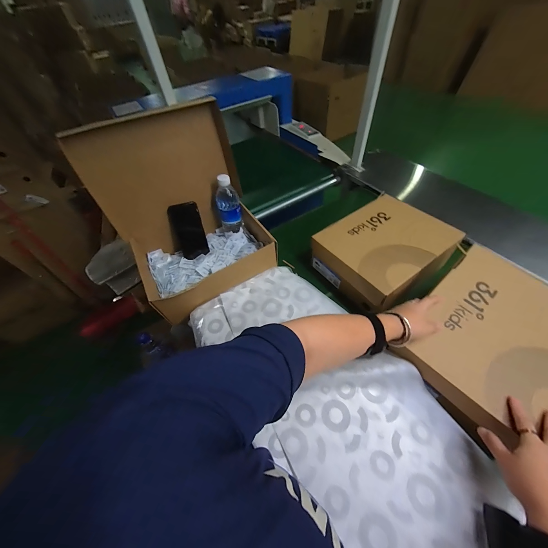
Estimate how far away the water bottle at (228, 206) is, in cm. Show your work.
Opposite edges: (220, 174), (235, 232)
Actual size ≈ 17.3 cm
Size in pixels = √((235 - 220)² + (232 - 174)²) = 60 px
Focal length ≈ 230 px
Depth = focal length · actual size / size in pixels = 230 · 17.3 / 60 = 66.3 cm
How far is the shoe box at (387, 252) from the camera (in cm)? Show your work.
Opposite edges: (312, 266), (464, 234)
Actual size ≈ 42.6 cm
Size in pixels = √((464 - 312)² + (266 - 234)²) = 155 px
Depth = focal length · actual size / size in pixels = 230 · 42.6 / 155 = 63.2 cm
